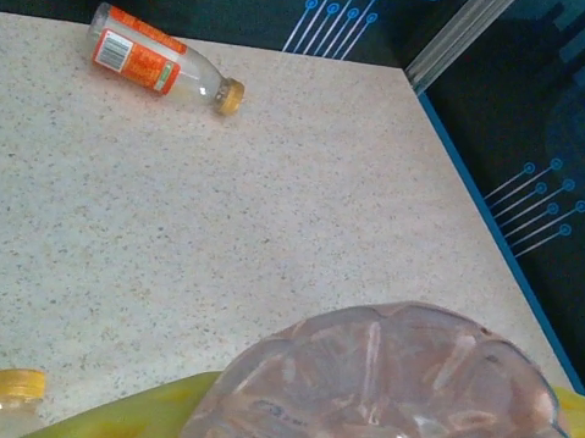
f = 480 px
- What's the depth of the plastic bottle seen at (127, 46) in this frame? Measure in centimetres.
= 45.7
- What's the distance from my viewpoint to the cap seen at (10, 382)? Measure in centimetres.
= 29.1
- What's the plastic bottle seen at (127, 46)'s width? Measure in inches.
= 2.2
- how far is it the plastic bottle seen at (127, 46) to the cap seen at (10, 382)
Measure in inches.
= 12.6
